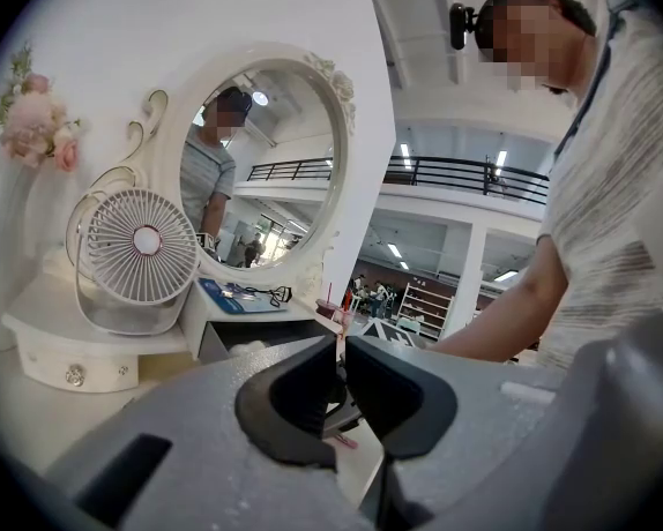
### Please compare point [472, 210] and point [384, 363] and say which is nearer to the camera.
Point [384, 363] is nearer the lens.

### Any idea how far point [332, 313] is from point [429, 216], in m?
About 2.537 meters, straight-line.

### Has point [185, 195] got more than 0.56 meters of space between it and the camera? (yes/no)
no

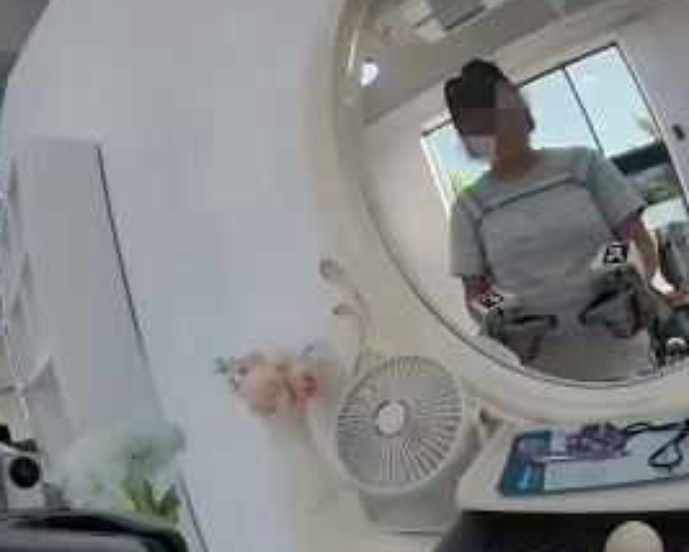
### Please compare point [434, 109] and point [14, 199] and say which is nearer to the camera.
Point [434, 109] is nearer the lens.

### Any idea how far point [421, 76] is from point [434, 109], in m?
About 0.049 meters, straight-line.

### Has point [584, 432] got more than 0.1 meters of space between it and the camera? (yes/no)
yes

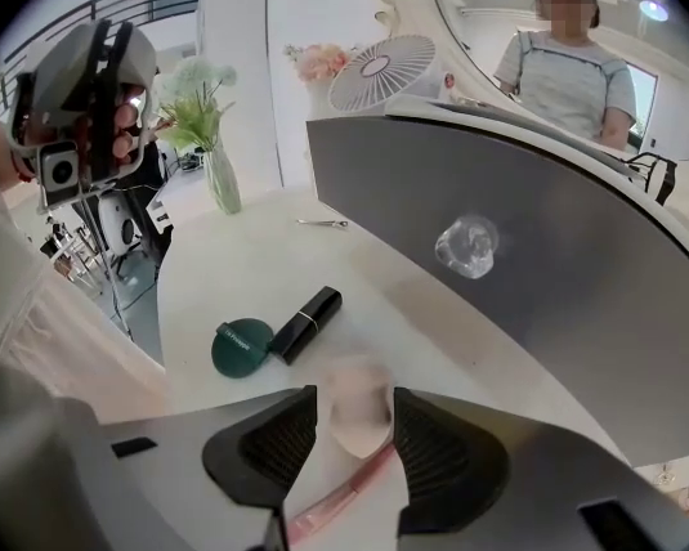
### Please compare point [508, 232] and point [312, 142] and say which is nearer to the camera.
Point [508, 232] is nearer the lens.

### Any idea how far point [473, 330] is from point [478, 295], in m?
About 0.123 meters, straight-line.

### Has point [495, 349] got more than 0.064 meters of space between it and the camera? (yes/no)
yes

